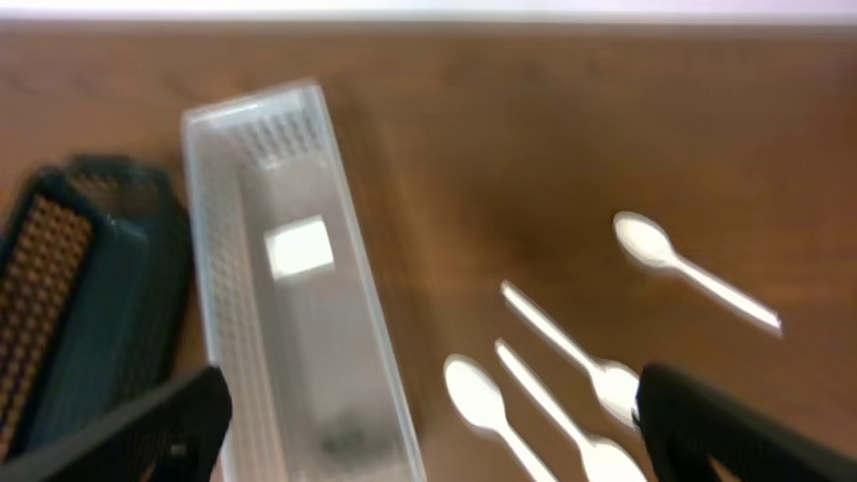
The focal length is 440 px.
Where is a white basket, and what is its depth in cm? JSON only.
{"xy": [296, 328], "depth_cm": 40.1}
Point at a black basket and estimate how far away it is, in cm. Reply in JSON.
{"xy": [141, 206], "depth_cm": 41.3}
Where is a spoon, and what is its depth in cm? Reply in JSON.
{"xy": [474, 392], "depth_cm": 37.5}
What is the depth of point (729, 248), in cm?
41.7
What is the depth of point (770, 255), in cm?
41.3
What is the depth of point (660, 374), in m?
0.086
